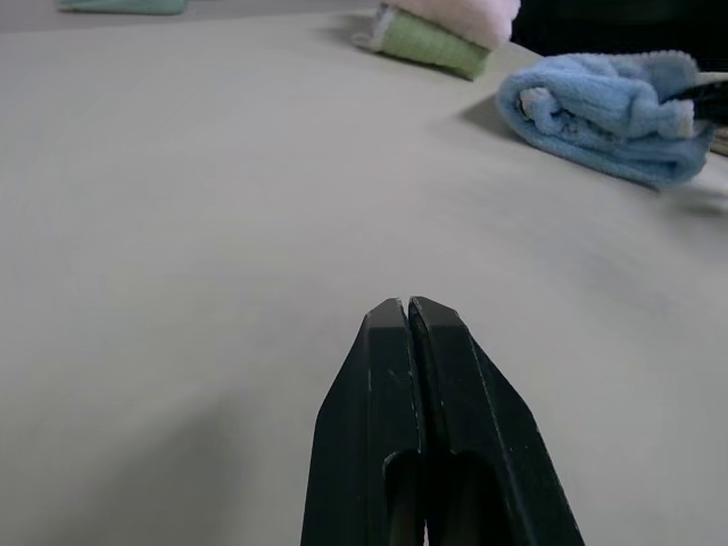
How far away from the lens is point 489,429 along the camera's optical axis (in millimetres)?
61

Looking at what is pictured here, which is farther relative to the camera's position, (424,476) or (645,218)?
(645,218)

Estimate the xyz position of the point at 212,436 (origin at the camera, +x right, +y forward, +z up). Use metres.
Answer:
(-0.043, 0.127, -0.045)

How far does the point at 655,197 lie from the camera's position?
1.068 ft

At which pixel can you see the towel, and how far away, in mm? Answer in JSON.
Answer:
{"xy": [609, 113], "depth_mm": 314}

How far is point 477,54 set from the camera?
44.4 centimetres

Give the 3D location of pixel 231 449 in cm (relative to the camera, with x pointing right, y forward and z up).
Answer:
(-3.7, 12.5, -4.8)

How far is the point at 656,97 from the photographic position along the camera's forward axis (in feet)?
1.031

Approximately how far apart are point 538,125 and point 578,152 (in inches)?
1.46

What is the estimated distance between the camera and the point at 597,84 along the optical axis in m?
0.316

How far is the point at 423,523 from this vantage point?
0.213ft

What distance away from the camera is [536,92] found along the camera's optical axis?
32.8 centimetres

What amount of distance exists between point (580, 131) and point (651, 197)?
0.070m

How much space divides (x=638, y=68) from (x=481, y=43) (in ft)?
0.492

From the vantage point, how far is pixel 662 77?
0.329 meters

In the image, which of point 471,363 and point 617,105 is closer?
point 471,363

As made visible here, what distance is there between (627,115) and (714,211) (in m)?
0.100
